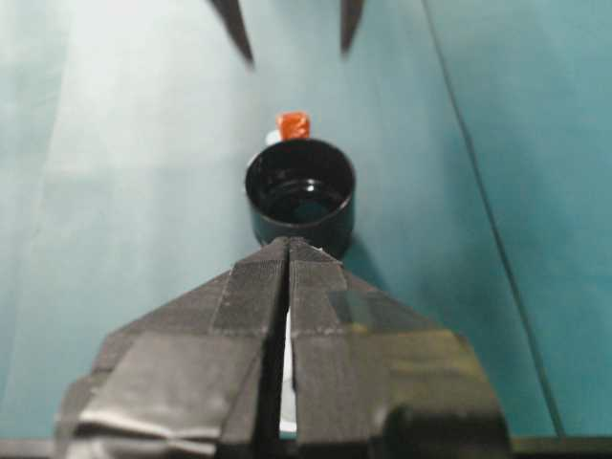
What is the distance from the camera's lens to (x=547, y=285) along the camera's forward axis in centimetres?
40.6

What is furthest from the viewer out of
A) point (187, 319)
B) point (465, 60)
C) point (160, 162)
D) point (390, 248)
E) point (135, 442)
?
point (465, 60)

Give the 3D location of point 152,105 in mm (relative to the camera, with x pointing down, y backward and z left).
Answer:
(-132, -515, 143)

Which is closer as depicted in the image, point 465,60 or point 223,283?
point 223,283

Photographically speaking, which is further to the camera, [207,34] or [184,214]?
[207,34]

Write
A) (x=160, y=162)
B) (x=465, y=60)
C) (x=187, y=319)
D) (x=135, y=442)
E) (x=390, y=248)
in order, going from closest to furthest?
(x=135, y=442), (x=187, y=319), (x=390, y=248), (x=160, y=162), (x=465, y=60)

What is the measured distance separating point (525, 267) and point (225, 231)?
0.21m

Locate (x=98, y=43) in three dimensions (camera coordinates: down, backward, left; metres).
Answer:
(-0.205, -0.566, 0.210)

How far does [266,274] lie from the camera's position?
0.306 ft

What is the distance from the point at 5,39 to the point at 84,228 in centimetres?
26.2

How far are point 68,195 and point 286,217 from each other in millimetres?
174

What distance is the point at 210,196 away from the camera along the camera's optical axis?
45.8 centimetres

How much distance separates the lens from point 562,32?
548 mm

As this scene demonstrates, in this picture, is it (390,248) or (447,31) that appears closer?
(390,248)

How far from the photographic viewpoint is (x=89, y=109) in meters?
0.52

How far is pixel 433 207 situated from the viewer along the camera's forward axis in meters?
0.45

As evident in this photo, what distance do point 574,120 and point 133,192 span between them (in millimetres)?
360

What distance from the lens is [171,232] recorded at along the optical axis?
0.44 metres

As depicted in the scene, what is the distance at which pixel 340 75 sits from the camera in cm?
52.7

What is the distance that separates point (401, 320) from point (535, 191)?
410mm

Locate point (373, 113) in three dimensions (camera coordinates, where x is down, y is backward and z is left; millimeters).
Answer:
(-121, -500, -46)

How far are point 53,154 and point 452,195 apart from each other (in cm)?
32.4

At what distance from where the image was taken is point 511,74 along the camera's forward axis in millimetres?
521
